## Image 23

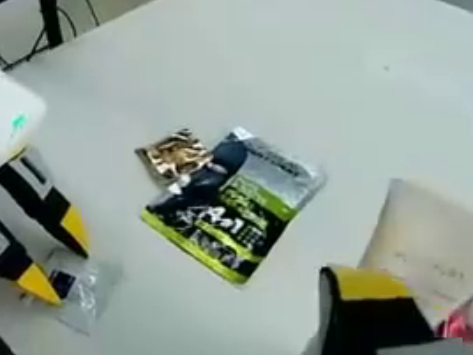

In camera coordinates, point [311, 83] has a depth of 50.3 cm.
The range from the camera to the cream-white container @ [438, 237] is 11.8 cm.
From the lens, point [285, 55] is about 55.7 cm away.
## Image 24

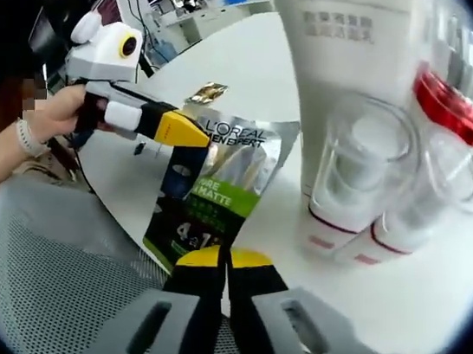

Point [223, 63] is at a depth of 35.9 cm.
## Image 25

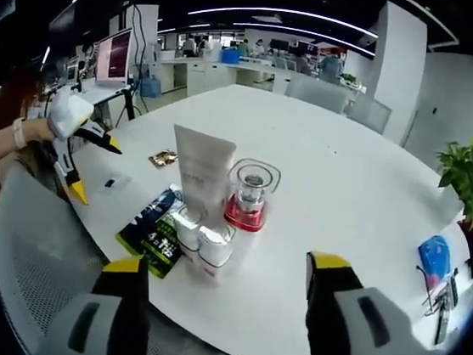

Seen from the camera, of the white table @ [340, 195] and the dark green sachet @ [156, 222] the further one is the white table.
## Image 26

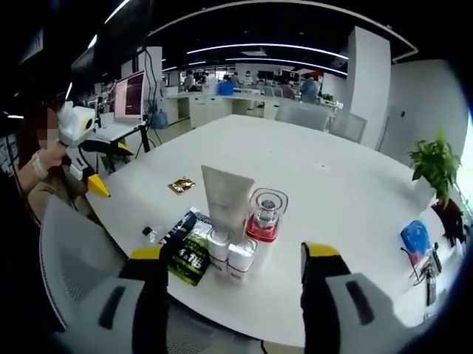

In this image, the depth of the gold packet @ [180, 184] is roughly 43.5 cm.
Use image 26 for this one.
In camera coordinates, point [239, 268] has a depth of 16.6 cm.
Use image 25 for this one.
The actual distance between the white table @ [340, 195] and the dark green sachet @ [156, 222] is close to 39.5 cm.
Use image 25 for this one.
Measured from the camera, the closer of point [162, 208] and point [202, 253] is point [202, 253].
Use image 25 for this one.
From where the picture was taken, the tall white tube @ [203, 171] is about 15.0 cm away.
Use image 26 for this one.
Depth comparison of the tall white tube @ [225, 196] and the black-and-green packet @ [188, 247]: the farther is the black-and-green packet.
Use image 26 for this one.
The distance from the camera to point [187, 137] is 76.0 cm.
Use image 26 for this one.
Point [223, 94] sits 261.7 cm from the camera.
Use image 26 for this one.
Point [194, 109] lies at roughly 285.3 cm from the camera.
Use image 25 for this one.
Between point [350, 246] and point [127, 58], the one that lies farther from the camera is point [127, 58].
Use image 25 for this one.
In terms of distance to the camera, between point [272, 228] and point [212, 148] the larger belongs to point [272, 228].
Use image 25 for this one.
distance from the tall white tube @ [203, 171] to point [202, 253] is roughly 7.9 cm
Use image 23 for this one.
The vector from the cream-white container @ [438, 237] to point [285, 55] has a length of 48.7 cm.
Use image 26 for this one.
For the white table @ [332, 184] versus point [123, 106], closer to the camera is the white table @ [332, 184].
